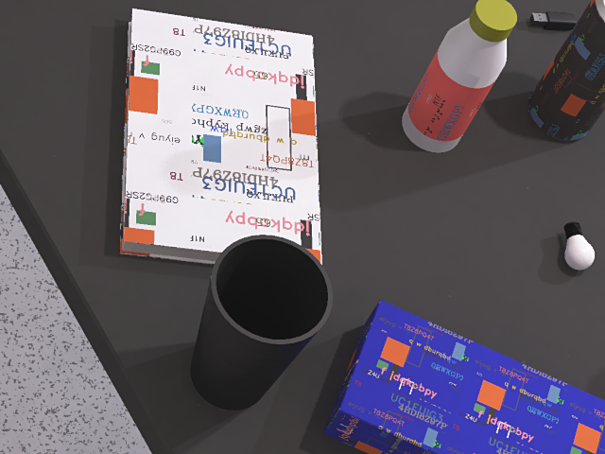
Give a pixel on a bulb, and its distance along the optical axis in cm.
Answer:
[578,248], 114.9 cm

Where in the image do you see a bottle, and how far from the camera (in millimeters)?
(459, 77), 1116 millimeters

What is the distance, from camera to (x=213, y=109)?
1.13m

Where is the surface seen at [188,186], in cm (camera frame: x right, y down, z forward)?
(-7.8, -2.7, 109.2)

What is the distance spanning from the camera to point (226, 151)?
1.12 meters

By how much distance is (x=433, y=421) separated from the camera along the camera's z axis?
3.352 ft

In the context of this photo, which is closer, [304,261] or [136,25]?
[304,261]

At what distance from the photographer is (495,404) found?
1.04 m

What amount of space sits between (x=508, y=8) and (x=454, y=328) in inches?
8.79

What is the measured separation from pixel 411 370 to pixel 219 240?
0.16 metres

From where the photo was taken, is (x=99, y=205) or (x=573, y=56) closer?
(x=99, y=205)

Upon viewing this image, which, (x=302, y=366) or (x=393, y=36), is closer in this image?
(x=302, y=366)

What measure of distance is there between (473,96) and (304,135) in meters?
0.12

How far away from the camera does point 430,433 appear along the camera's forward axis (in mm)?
1016

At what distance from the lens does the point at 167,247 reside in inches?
42.03

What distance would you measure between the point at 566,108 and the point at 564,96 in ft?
0.03

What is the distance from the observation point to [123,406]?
1.74m

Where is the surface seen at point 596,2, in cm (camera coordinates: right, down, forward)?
(20.7, -15.8, 112.8)

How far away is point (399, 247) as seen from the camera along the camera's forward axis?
3.716 feet
